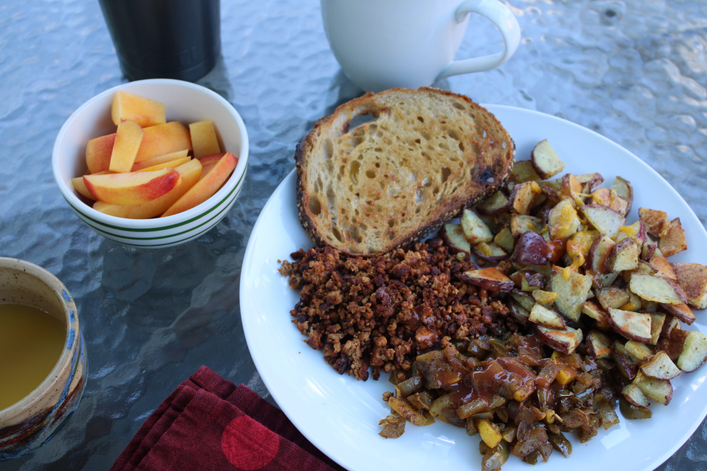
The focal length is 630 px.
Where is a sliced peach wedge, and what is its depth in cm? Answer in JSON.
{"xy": [157, 202], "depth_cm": 34.1}
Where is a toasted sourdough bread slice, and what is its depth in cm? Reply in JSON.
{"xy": [396, 167], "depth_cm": 39.1}
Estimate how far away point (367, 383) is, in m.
0.336
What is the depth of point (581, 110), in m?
0.482
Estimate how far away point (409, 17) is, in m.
0.373
